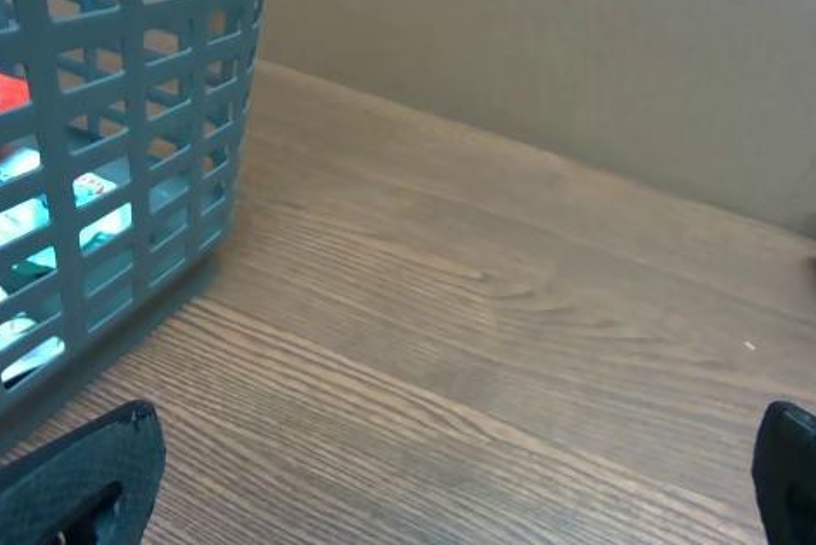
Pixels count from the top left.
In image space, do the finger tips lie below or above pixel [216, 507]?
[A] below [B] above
[B]
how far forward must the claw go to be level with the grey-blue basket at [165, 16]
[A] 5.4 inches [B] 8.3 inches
[A]
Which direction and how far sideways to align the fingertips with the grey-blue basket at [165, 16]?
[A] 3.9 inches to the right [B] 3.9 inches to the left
[B]
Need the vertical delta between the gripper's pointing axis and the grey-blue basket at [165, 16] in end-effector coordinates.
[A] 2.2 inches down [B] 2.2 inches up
[B]
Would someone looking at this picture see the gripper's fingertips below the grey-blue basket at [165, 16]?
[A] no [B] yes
[B]
